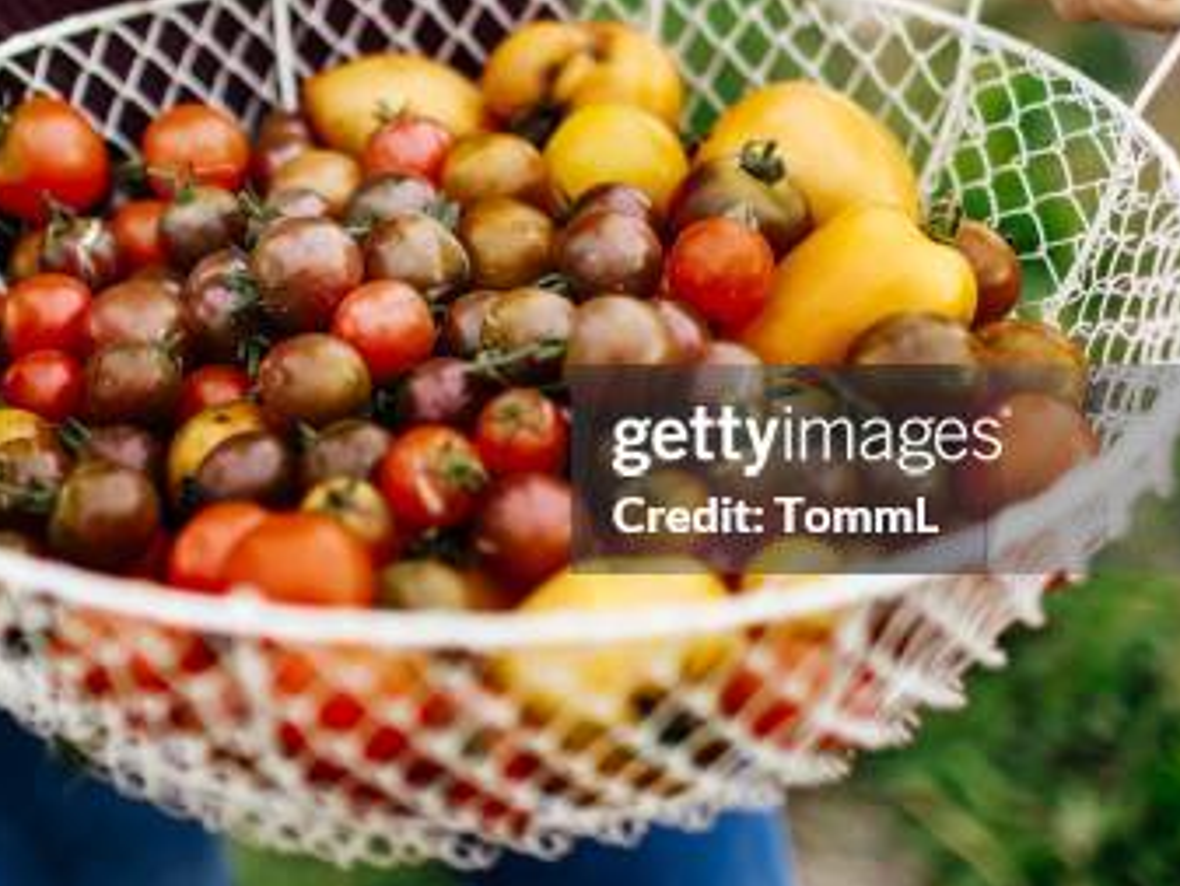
Q1. Camera distance of the white wire basket at (x=449, y=684) in inches?
A1. 27.0 in

Q2. how about the yellow tomato at (x=621, y=660), is it farther than 50 in from the camera
A2. no

Q3. Tell me the distance between the camera and point (x=162, y=411). [inches]
A3. 32.7 in

Q4. For this image, determine the depth of the red tomato at (x=302, y=562). [inches]
A4. 28.4 in

Q5. More than 70 in between the camera and point (x=484, y=407)?
A5. no

Q6. Along the viewing direction, how far away is point (x=138, y=92) in inches?
A6. 38.7 in

Q7. Does the gap between the lens and point (x=327, y=362) exceed 40 in?
A7. no

